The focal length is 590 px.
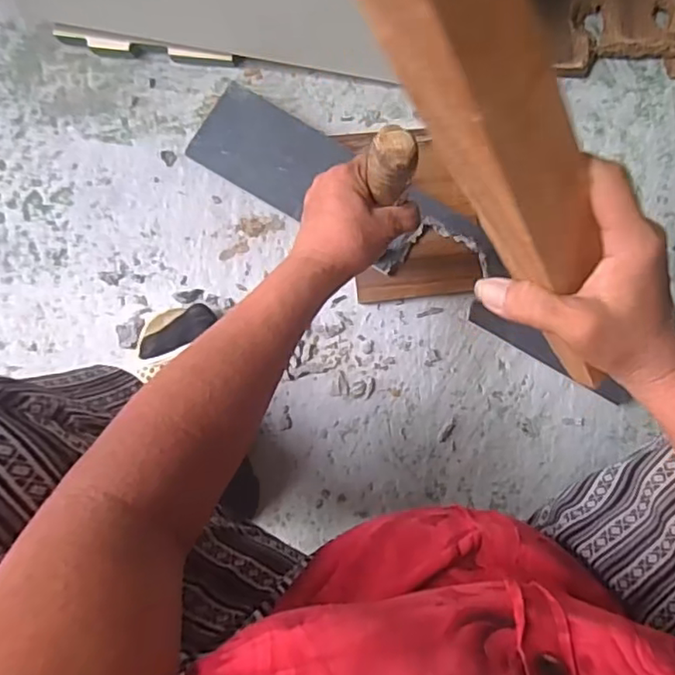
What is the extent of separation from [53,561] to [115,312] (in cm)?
45.2

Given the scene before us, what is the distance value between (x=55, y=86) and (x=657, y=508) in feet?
2.336

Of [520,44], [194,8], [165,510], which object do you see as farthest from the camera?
[194,8]

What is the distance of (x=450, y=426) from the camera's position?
64.0 cm

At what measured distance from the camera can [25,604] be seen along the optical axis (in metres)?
0.232

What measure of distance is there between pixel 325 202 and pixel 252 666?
302mm

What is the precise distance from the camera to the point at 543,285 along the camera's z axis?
28.1 cm

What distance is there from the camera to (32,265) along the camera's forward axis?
2.230 feet

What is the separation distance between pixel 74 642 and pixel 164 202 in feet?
1.718

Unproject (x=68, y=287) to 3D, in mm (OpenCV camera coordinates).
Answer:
(-270, -56, 676)

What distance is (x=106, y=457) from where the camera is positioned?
0.966ft

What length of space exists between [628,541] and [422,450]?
282mm

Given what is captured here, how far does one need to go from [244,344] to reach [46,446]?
106mm

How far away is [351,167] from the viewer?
1.422ft

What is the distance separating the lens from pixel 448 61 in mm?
204

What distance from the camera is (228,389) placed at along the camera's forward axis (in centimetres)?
33.7

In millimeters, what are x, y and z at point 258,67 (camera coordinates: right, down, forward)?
(-82, -303, 668)

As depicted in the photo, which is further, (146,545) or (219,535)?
(219,535)

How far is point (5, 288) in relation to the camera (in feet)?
2.239

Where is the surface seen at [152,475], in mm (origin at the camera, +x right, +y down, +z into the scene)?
(-79, 61, 289)

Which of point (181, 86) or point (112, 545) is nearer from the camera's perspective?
point (112, 545)

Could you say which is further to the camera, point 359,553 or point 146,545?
point 359,553

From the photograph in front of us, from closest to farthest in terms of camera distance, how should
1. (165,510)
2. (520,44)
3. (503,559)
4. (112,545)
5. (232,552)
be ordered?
(520,44) < (112,545) < (165,510) < (503,559) < (232,552)
